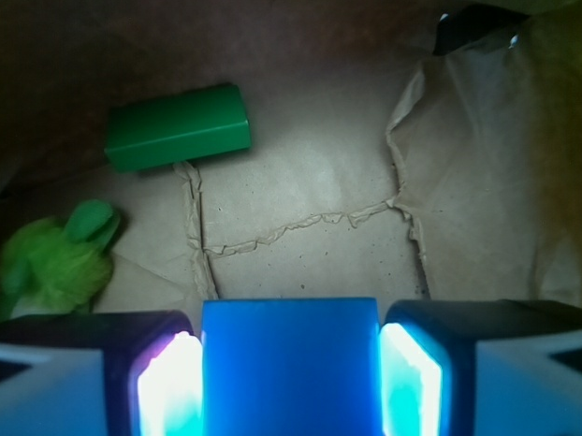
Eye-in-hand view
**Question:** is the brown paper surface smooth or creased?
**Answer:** creased, with raised folds

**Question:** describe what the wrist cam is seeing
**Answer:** A gripper with a bright blue block-like object between its fingers, above creased brown paper with a green block and a fuzzy yellow-green toy on the left.

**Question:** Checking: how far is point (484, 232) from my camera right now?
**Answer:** The camera is 16.3 cm from point (484, 232).

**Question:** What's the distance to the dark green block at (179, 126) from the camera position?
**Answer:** 13.6 cm or so.

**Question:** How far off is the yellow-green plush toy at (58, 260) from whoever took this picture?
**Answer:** Around 12.2 cm.

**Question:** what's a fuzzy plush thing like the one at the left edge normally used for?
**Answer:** It's normally a soft toy for playing with or cuddling.

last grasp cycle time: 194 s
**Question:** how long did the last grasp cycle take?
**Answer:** The last grasp cycle took 194 s.

